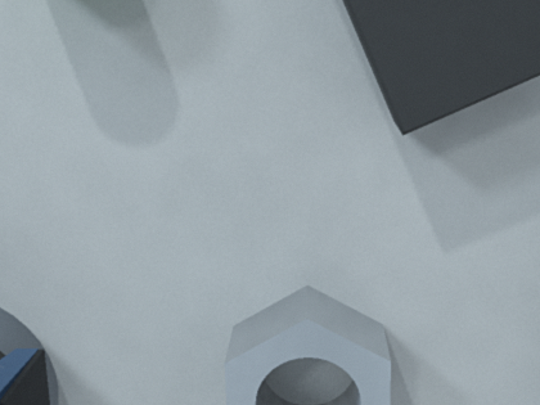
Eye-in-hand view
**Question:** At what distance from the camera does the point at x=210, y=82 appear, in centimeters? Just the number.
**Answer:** 17.6

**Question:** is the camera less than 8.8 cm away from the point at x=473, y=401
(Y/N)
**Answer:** N

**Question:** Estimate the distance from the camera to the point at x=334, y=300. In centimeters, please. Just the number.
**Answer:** 18.8

